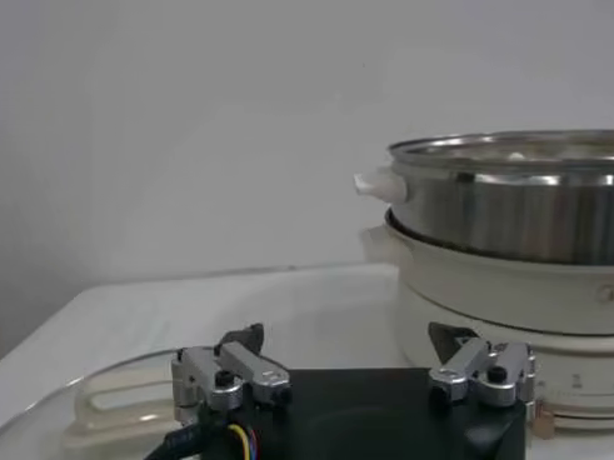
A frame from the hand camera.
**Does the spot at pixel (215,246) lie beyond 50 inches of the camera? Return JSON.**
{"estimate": false}

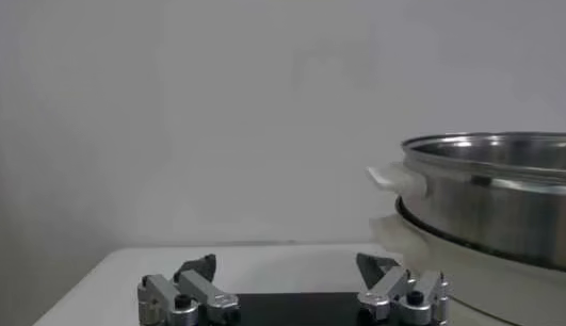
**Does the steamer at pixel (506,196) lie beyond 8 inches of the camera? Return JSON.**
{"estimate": true}

